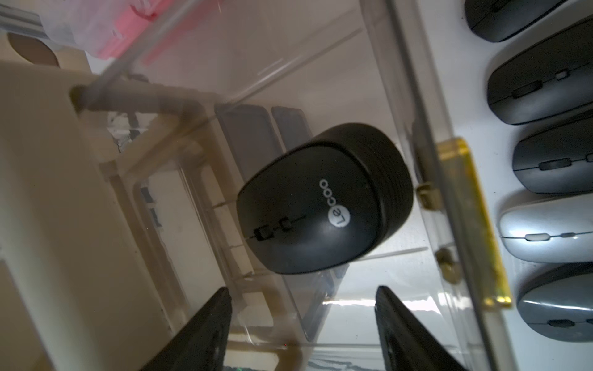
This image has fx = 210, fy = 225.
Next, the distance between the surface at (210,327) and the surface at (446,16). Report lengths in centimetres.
roughly 29.0 centimetres
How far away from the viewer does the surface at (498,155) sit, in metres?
Roughly 0.201 metres from the viewpoint.
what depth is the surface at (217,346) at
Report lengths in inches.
3.4 inches or so.
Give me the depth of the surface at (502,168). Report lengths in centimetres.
20.2 centimetres from the camera.
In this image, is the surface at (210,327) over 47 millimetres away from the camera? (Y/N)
Y
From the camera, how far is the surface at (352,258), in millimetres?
Roughly 101 millimetres from the viewpoint.
